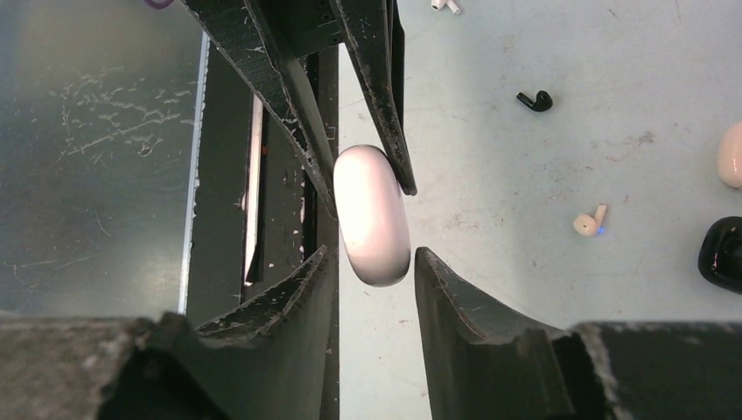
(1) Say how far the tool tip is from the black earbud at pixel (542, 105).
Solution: 0.254 metres
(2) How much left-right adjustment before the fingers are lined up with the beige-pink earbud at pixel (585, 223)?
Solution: 0.168 metres right
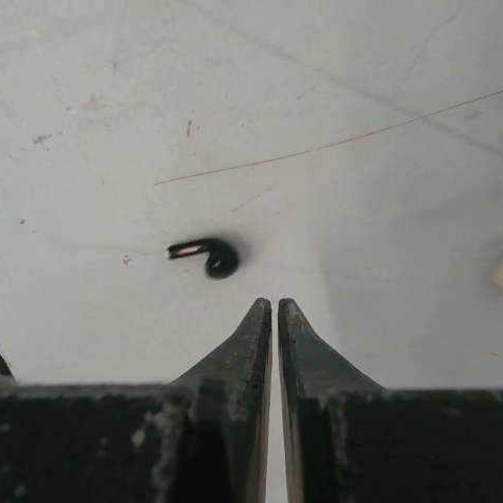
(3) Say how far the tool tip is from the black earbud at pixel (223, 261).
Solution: 0.054 metres
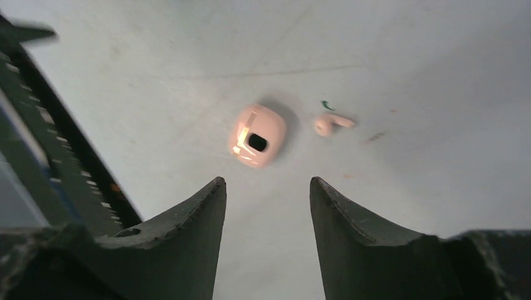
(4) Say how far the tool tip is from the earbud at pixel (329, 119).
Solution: 0.098 metres
